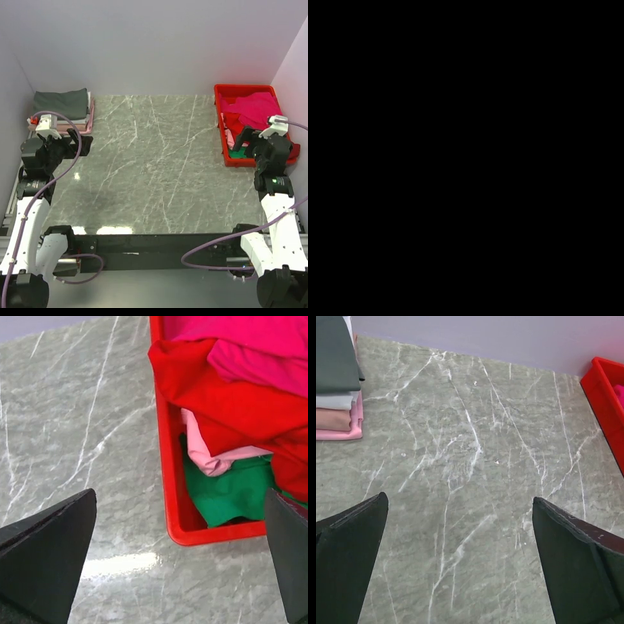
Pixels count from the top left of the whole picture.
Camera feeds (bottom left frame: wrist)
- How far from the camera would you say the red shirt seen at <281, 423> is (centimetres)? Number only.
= 28.8
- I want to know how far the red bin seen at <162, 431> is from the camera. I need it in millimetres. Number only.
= 342
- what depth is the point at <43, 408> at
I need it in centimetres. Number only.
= 50.4
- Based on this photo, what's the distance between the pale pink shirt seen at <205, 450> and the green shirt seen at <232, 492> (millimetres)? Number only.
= 58
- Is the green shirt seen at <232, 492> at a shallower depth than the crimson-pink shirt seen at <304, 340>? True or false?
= False.
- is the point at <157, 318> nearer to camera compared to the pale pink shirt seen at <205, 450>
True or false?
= False.
